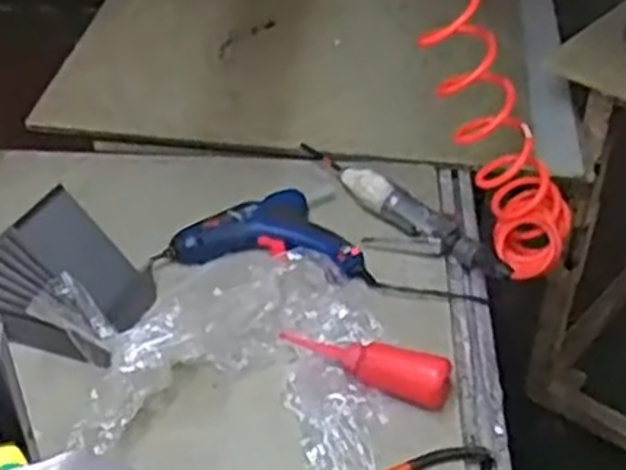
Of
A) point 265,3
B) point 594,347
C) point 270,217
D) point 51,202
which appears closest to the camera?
point 51,202

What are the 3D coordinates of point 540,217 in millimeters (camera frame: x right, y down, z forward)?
(256, -19, 1052)

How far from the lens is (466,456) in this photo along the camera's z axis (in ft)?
2.834

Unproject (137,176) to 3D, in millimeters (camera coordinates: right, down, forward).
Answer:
(-236, -78, 1242)

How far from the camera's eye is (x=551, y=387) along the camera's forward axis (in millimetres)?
1831

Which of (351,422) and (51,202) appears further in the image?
(51,202)

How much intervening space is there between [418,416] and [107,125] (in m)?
0.696

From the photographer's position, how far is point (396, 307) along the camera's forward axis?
1012mm

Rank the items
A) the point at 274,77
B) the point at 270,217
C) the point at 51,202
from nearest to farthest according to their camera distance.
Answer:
the point at 51,202
the point at 270,217
the point at 274,77

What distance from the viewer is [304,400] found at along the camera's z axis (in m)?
0.901

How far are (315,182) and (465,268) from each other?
0.245m

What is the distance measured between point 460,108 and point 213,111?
0.380 meters

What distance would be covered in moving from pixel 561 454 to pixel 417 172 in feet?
2.706

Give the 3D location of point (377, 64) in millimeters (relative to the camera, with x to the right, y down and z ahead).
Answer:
(107, -280, 1542)

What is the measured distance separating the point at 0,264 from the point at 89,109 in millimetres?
486

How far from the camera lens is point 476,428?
89.8cm

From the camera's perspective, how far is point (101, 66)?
143.6 cm

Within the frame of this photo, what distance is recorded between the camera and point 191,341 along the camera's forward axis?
854 millimetres

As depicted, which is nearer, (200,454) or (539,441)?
(200,454)

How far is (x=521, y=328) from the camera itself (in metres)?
1.762

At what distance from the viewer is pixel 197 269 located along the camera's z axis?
1.084 metres

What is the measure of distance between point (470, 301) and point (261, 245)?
0.819 ft

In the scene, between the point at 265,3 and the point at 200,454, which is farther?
the point at 265,3
